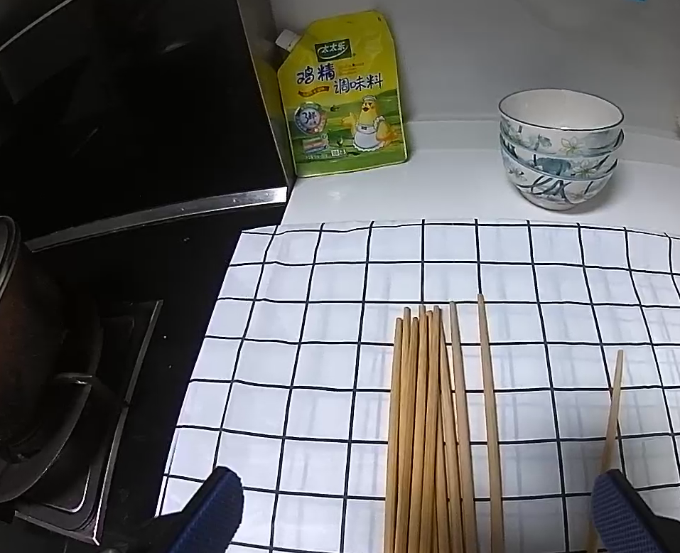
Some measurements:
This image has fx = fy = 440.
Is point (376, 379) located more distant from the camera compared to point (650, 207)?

nope

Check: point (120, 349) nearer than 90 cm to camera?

yep

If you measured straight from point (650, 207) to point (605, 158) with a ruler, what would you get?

12.8 cm

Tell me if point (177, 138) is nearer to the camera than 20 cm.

nope

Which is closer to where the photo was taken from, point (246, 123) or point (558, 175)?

point (558, 175)

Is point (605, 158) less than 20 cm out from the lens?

nope

